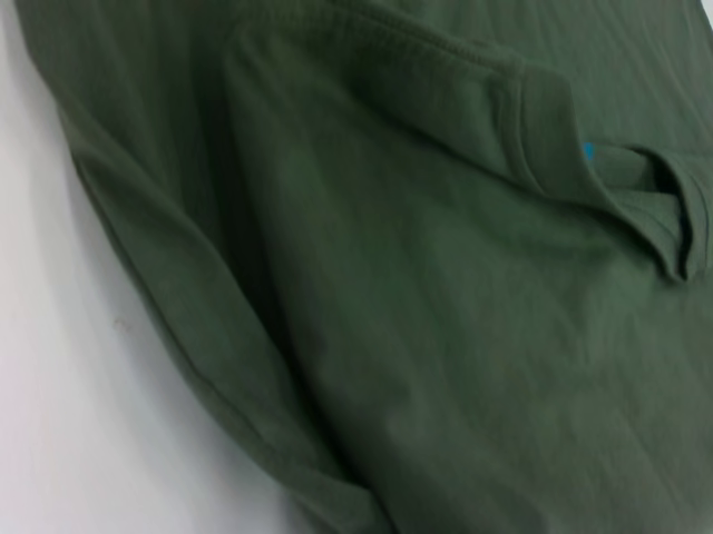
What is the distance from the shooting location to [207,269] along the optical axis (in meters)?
0.202

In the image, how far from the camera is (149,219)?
0.641 ft

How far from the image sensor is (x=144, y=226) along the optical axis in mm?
195
